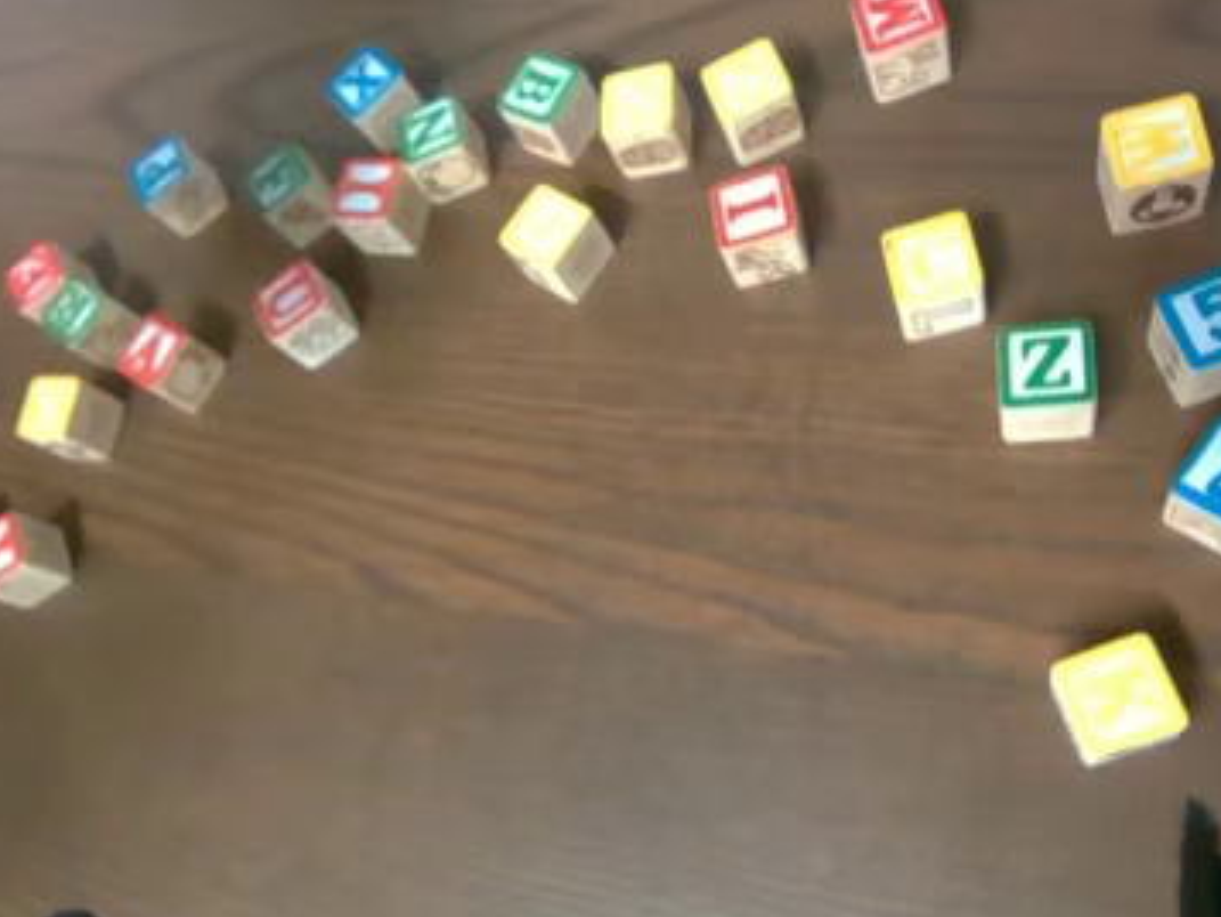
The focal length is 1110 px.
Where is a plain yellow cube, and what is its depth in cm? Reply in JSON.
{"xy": [1123, 706], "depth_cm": 33.0}
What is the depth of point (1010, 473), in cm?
38.8
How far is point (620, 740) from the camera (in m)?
0.411
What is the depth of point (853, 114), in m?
0.446
